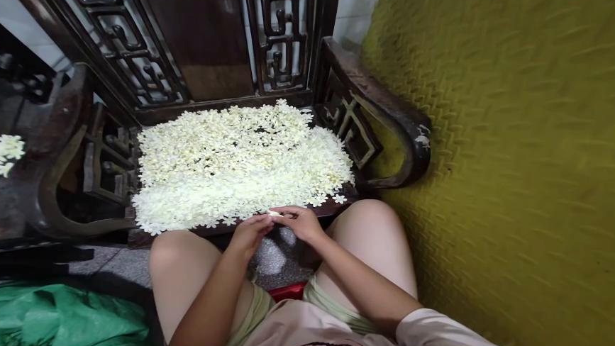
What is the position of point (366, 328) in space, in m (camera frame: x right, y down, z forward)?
(0.093, 0.315, 0.313)

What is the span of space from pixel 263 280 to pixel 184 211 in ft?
1.58

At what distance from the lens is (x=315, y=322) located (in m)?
0.31

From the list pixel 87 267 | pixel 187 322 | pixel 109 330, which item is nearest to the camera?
pixel 187 322

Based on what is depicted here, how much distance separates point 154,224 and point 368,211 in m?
0.48

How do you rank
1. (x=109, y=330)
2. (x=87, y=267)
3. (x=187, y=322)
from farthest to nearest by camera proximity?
(x=87, y=267) → (x=109, y=330) → (x=187, y=322)

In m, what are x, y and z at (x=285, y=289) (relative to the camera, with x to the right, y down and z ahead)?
(-0.051, 0.365, 0.478)

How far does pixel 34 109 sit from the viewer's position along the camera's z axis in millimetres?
426

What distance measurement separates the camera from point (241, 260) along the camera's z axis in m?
0.34

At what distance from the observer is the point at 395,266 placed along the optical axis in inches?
15.26

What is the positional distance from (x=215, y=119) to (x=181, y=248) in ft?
1.58

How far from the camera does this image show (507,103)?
294mm

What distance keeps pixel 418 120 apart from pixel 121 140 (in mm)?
661

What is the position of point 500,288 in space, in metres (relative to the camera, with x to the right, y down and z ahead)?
(0.248, 0.198, 0.296)

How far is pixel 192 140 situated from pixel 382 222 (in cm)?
55.3

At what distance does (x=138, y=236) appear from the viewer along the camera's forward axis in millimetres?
460

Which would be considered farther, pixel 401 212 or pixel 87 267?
pixel 87 267

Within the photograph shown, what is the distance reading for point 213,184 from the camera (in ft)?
1.61

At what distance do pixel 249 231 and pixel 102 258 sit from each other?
2.593ft

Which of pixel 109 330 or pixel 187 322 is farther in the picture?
pixel 109 330

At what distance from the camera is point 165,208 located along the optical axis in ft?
1.51

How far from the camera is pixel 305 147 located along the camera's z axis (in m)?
0.62

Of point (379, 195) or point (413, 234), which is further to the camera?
point (379, 195)
